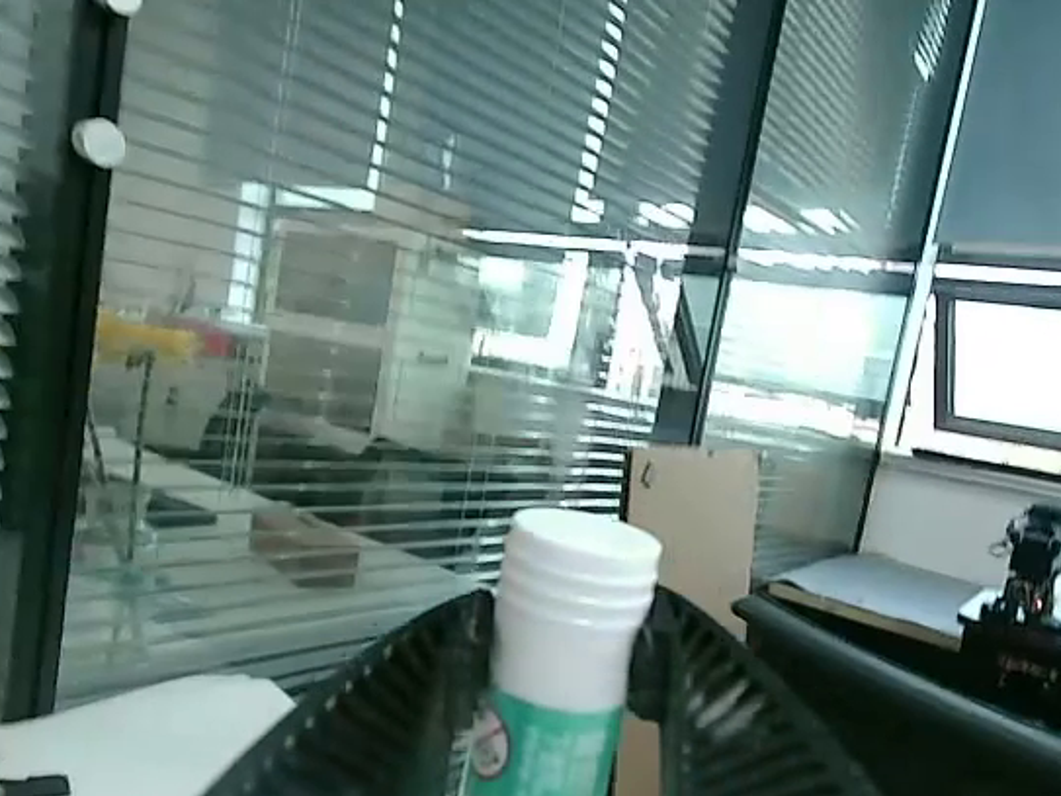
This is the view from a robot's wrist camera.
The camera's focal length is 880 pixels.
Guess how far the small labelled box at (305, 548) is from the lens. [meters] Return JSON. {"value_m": 0.850}
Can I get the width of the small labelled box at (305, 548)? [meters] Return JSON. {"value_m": 0.061}
